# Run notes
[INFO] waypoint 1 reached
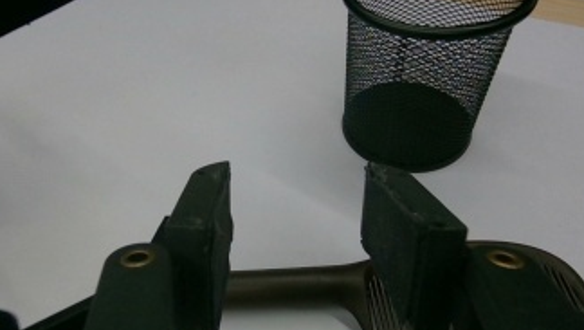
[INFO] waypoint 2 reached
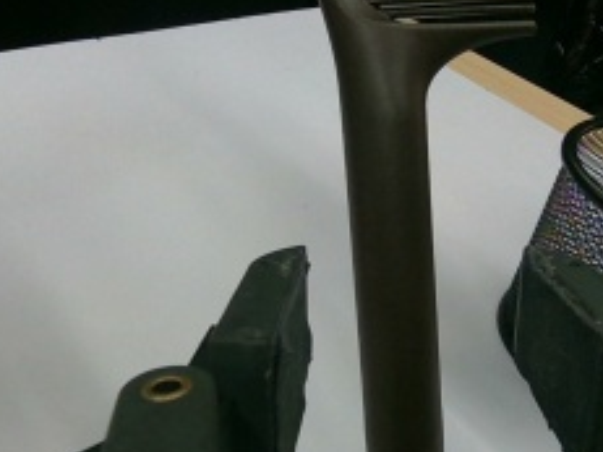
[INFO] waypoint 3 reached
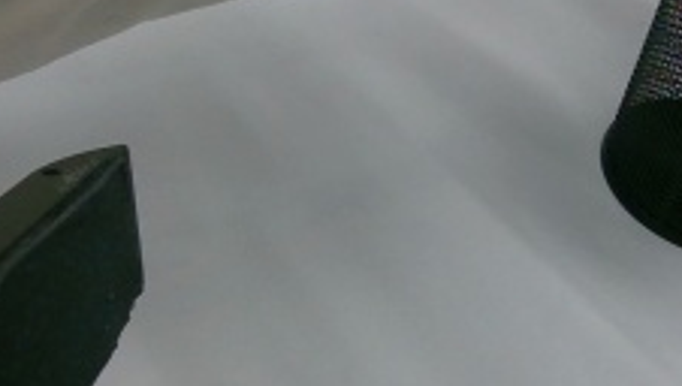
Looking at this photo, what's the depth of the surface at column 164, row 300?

234mm.

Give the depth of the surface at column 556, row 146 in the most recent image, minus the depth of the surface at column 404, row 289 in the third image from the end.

197mm.

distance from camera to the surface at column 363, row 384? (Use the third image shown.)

214mm.

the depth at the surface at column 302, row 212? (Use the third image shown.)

256mm.

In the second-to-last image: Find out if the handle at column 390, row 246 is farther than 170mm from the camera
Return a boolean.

False

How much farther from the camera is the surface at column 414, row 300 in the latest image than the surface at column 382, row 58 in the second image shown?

143mm.

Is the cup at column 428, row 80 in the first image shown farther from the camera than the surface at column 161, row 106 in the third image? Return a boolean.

False

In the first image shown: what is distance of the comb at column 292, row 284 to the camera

187mm.

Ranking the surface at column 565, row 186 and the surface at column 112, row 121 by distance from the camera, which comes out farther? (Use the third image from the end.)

The surface at column 112, row 121.

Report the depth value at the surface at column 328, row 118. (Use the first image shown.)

283mm.

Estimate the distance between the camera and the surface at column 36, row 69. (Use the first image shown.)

354mm.

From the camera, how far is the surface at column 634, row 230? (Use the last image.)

247mm.

